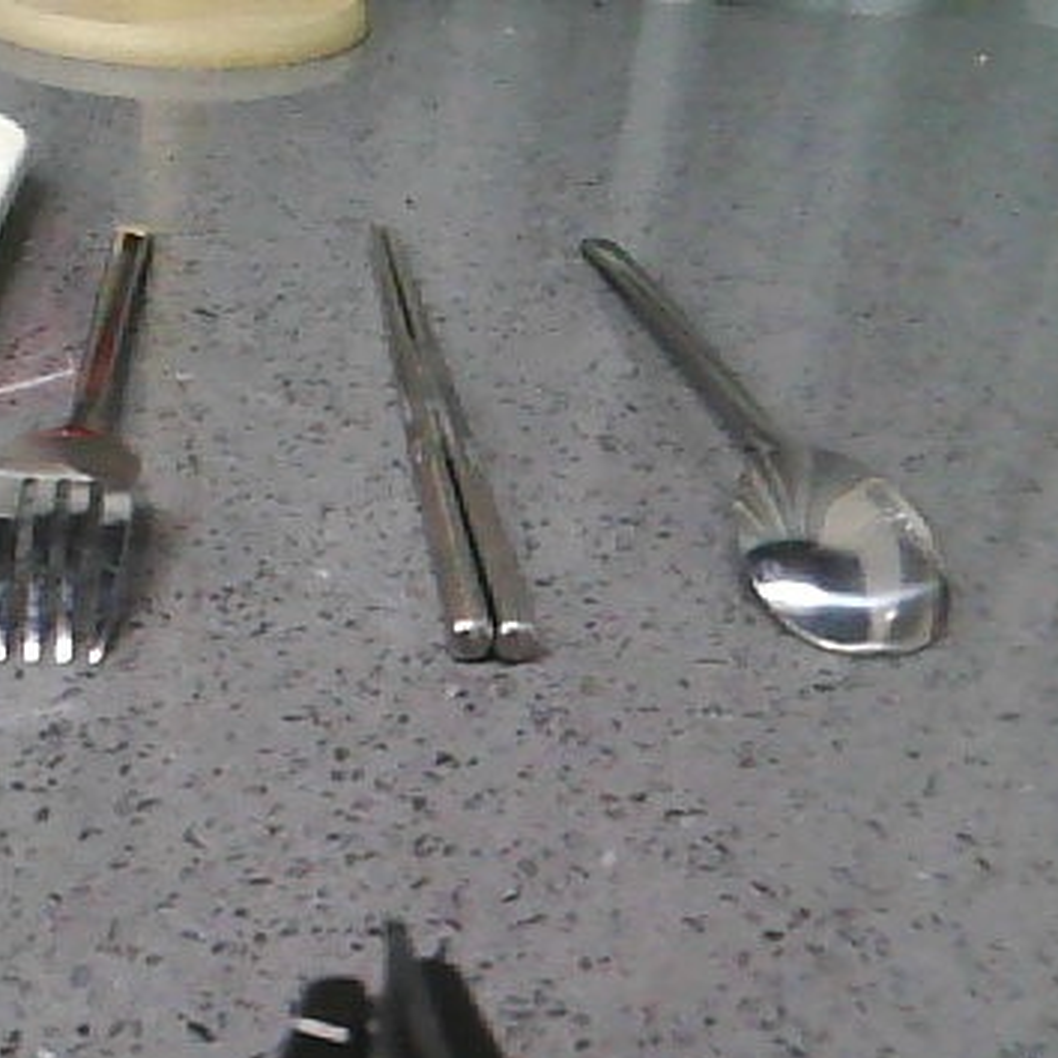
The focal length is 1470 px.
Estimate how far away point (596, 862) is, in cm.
19.7
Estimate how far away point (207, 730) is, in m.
0.21
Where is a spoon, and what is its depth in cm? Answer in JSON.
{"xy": [841, 566], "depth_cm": 24.8}
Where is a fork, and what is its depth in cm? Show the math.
Pixel: (64, 479)
Edges: (16, 440), (129, 450)
Apparent size = sqrt((129 - 16)^2 + (450 - 440)^2) = 113 px
True size: about 2.0 cm
Depth = focal length * true size / apparent size = 1470 * 2.0 / 113 = 26.0 cm
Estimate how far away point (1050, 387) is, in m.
0.33
